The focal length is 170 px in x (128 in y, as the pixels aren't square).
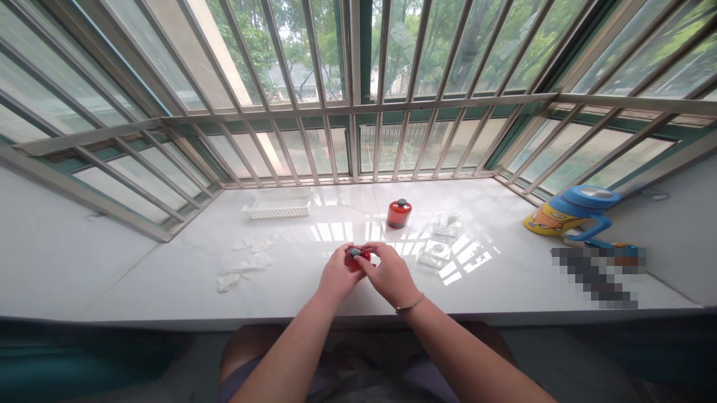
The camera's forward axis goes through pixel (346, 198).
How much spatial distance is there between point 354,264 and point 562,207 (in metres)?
0.627

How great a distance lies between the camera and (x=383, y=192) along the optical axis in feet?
3.067

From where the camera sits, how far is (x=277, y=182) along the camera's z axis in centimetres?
88.1

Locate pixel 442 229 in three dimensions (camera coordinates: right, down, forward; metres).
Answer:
(0.336, 0.142, 0.606)

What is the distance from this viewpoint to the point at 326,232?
129.6 cm

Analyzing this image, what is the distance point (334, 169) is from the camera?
2.693ft

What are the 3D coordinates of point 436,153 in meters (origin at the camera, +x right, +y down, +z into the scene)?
(3.270, -2.229, 6.347)

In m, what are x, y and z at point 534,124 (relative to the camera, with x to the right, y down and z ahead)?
(0.730, -0.383, 0.672)

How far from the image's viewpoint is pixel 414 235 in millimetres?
1359

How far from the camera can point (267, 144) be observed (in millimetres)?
2082

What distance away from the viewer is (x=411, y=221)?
1.289 metres

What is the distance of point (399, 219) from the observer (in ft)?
1.906

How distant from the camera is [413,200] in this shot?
1.022 meters
